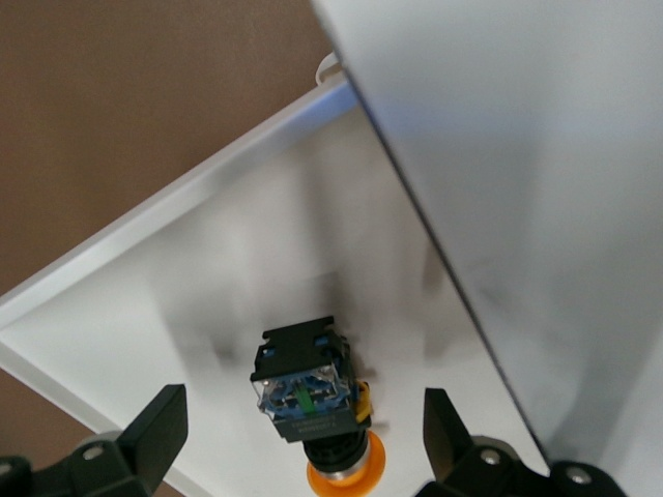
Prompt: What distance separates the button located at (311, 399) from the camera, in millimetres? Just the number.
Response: 154

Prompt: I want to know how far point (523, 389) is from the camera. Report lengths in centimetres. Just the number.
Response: 8.6

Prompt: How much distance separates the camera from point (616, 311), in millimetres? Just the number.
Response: 78

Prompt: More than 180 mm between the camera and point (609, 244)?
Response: Nope

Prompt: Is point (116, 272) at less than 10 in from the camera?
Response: Yep

